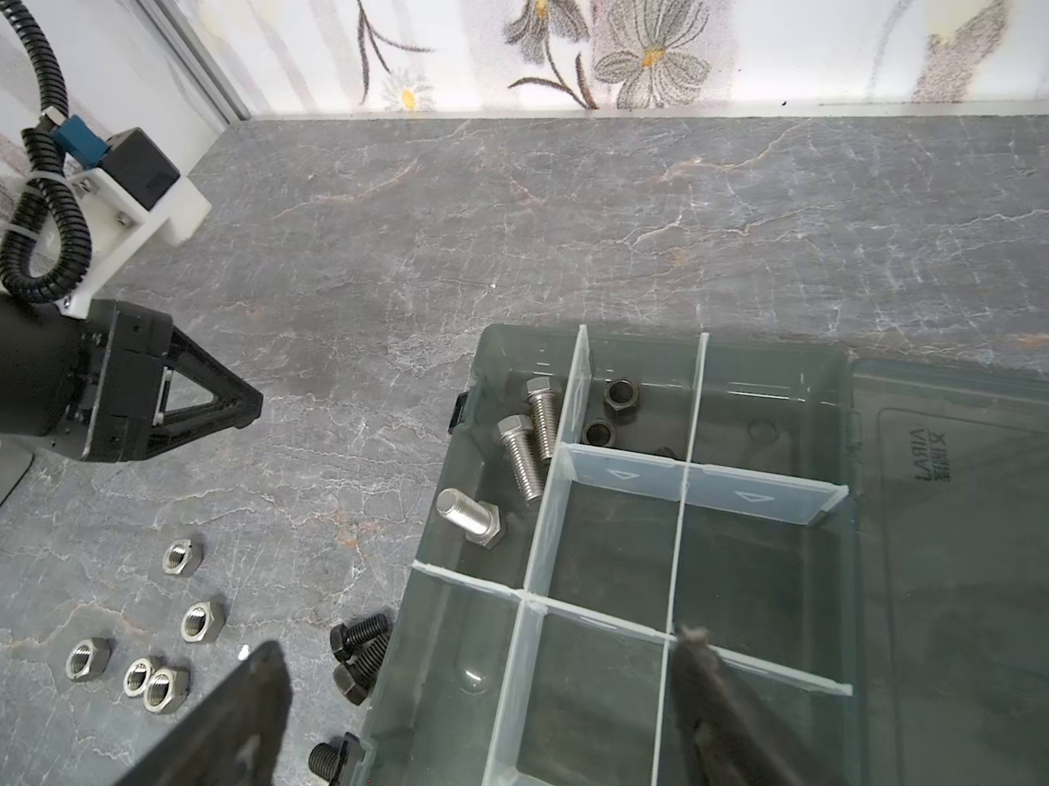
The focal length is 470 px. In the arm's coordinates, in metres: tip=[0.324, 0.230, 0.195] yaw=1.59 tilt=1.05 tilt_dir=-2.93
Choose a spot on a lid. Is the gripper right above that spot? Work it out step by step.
Lid: pixel (983, 540)
Where the gripper would land: (580, 699)
Error right in the picture ~ 0.193 m
Error up in the picture ~ 0.061 m
Picture right, in the arm's axes = (cos(yaw), sin(yaw)) = (cos(1.59), sin(1.59)) = (-0.019, 1.000)
Picture up, in the arm's axes = (-sin(yaw), cos(yaw)) = (-1.000, -0.019)
Move = error right * picture right + error up * picture up = 0.193 * (-0.019, 1.000) + 0.061 * (-1.000, -0.019) = (-0.065, 0.192) m
New position = tip + move = (0.324, 0.230) + (-0.065, 0.192) = (0.259, 0.422) m
Distance to move = sqrt((-0.065)**2 + 0.192**2) = 0.203 m
Lined up (within 0.02 m)? 0.203 >= 0.02, so no
